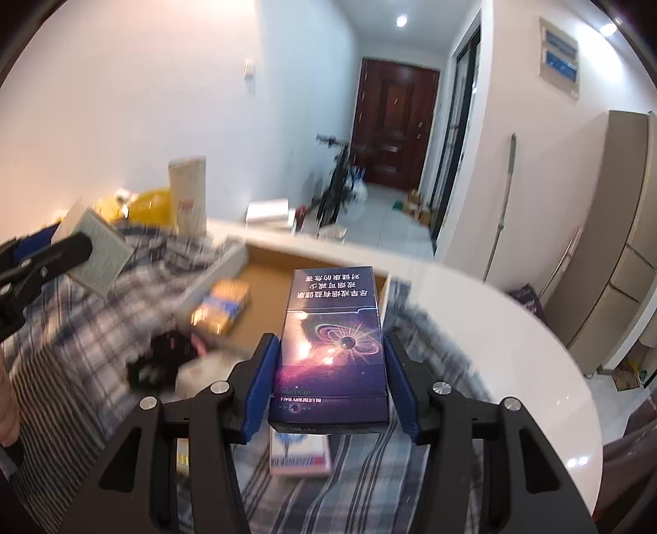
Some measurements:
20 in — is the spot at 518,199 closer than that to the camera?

no

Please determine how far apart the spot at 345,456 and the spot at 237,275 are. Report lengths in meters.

My estimate is 0.304 m.

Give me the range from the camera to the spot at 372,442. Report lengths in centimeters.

The depth is 18.7 cm.

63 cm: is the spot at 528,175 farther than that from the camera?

yes

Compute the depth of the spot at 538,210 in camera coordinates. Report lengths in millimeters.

Depth: 1077 mm.

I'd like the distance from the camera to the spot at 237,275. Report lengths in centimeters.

Around 38.5 cm.

